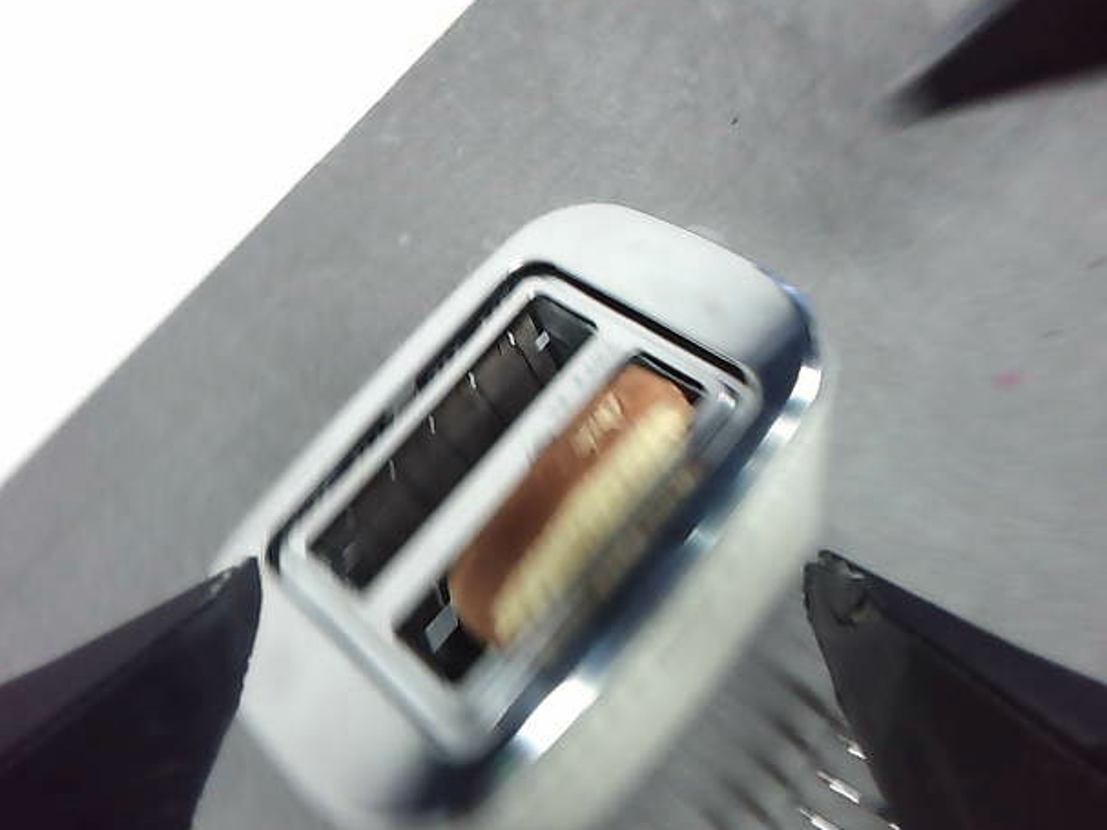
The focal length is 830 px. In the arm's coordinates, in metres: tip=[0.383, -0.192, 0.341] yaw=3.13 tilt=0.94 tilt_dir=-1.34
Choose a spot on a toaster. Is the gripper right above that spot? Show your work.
Toaster: pixel (743, 325)
Where the gripper would land: (753, 807)
Gap right in the picture ≈ 0.035 m
Gap up in the picture ≈ 0.141 m
Picture right, in the arm's axes = (cos(yaw), sin(yaw)) = (cos(3.13), sin(3.13)) = (-1.000, 0.012)
Picture up, in the arm's axes = (-sin(yaw), cos(yaw)) = (-0.012, -1.000)
Move = gap right · picture right + gap up · picture up = 0.035 · (-1.000, 0.012) + 0.141 · (-0.012, -1.000) = (-0.037, -0.141) m
New position = tip + move = (0.383, -0.192) + (-0.037, -0.141) = (0.346, -0.333) m
Length of the move = √((-0.037)² + (-0.141)²) = 0.146 m
Lined up (within 0.02 m)? 0.146 ≥ 0.02, so no
